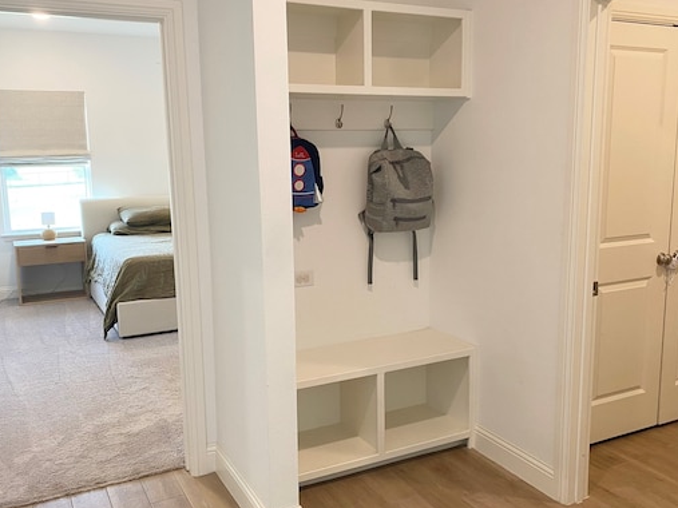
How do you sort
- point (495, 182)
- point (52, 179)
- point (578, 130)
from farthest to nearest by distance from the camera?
point (52, 179), point (495, 182), point (578, 130)

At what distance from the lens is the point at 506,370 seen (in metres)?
2.83

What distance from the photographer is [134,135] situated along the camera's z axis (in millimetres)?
6985

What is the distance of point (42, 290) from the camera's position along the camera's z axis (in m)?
6.61

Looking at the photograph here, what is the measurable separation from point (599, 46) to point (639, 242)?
111 cm

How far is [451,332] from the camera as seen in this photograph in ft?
10.4

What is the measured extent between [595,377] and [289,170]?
185cm

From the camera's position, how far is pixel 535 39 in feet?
8.27

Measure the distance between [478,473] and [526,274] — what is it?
92cm

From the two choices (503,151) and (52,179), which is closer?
(503,151)

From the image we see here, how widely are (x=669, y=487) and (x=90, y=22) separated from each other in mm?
5966

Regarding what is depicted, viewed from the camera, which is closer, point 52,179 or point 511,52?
point 511,52

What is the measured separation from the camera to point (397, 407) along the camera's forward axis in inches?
129

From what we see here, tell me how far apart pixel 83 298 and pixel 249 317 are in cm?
473

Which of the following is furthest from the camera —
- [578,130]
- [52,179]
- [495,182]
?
[52,179]

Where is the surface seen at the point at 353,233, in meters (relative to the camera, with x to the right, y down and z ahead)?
(0.07, -0.10, 3.03)

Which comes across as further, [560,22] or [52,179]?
[52,179]

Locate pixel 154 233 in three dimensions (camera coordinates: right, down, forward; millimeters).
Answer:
(-1822, -203, 6317)

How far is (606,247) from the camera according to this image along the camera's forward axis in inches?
115

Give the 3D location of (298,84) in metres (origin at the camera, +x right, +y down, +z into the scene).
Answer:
(-0.16, -0.68, 2.59)

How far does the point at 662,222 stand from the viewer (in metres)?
3.09

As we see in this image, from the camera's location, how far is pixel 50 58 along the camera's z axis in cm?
652

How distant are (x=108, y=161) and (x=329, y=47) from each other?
15.5 feet
